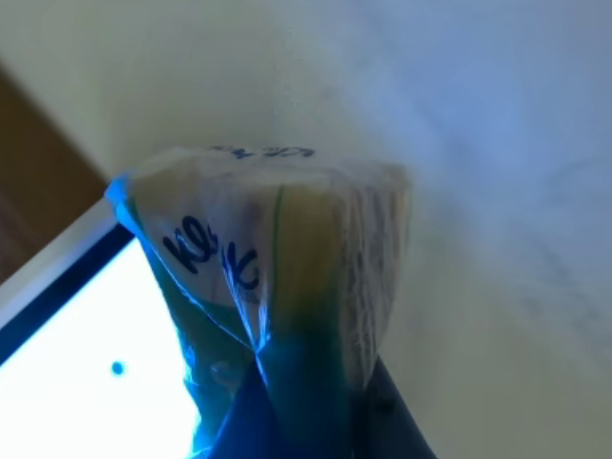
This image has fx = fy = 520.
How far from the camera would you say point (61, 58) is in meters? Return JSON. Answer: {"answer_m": 0.204}
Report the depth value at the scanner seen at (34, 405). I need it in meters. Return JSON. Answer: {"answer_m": 0.124}
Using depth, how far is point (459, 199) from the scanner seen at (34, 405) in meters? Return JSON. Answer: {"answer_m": 0.137}
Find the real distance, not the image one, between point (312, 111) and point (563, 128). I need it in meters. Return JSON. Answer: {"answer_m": 0.078}
